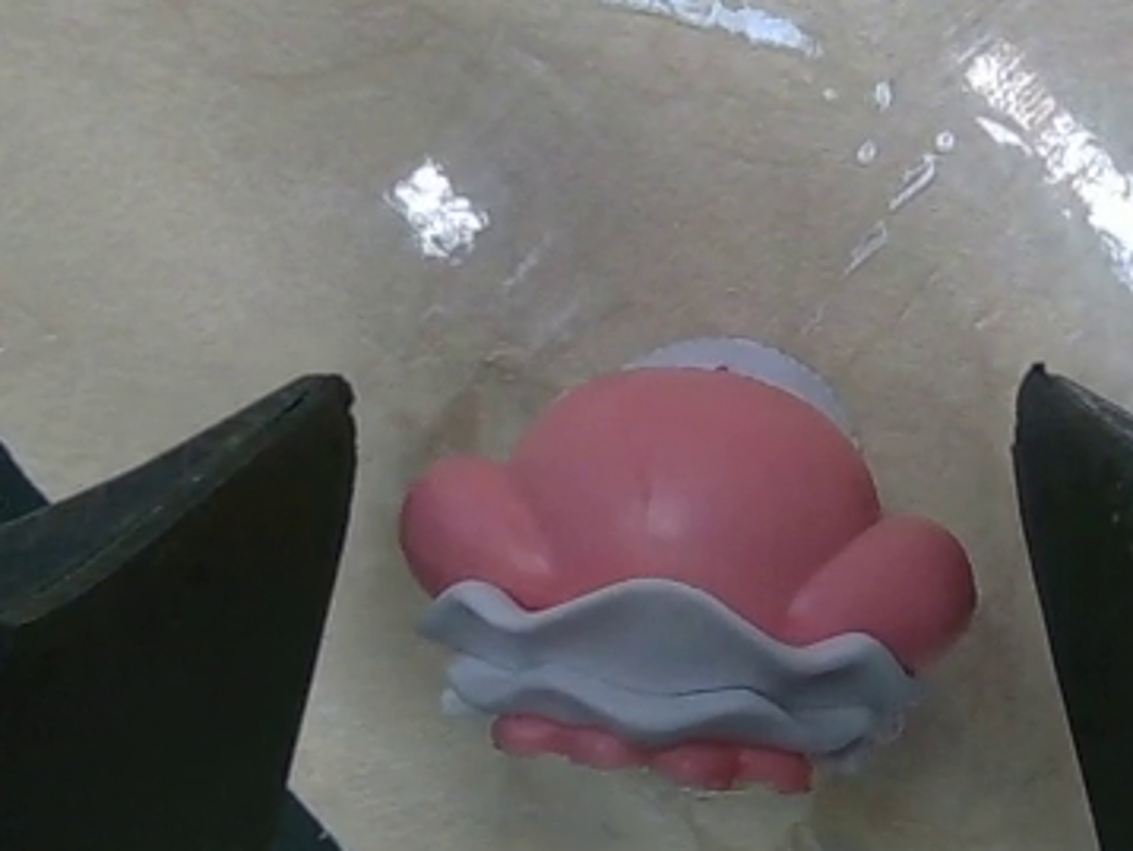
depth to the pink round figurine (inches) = 4.2
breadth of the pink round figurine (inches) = 1.8
